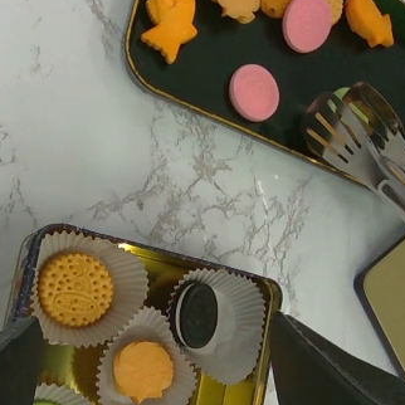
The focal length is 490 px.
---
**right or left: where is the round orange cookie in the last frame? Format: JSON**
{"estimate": "left"}

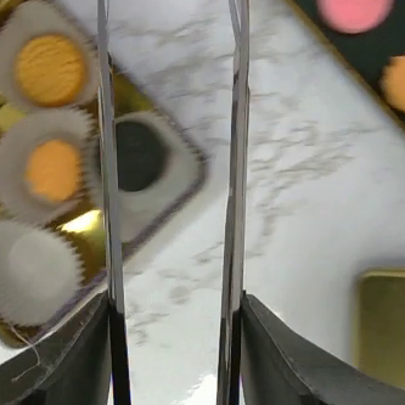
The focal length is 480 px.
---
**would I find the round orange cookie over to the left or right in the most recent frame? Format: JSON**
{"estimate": "left"}

